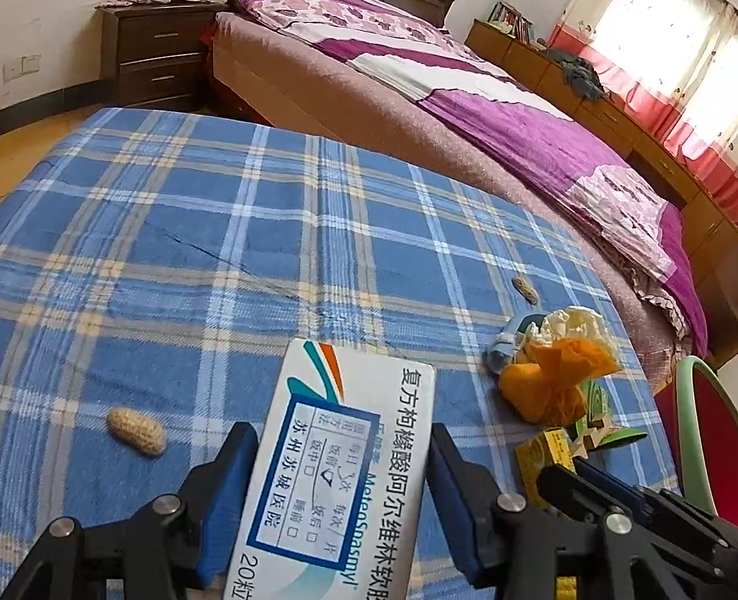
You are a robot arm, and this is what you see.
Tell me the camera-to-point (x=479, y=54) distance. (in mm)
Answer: 2746 mm
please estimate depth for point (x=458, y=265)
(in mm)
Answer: 287 mm
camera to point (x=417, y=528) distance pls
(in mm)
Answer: 91 mm
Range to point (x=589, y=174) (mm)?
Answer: 942 mm
